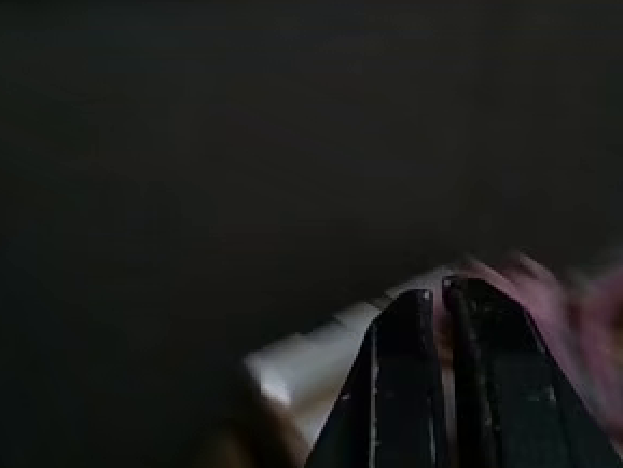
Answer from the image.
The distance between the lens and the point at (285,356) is 66.8 cm.
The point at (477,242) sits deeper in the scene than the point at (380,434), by 68.0 cm.
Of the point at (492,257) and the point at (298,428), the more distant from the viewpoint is the point at (492,257).
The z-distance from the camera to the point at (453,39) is 61.7 cm.
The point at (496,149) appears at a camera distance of 70.3 cm.
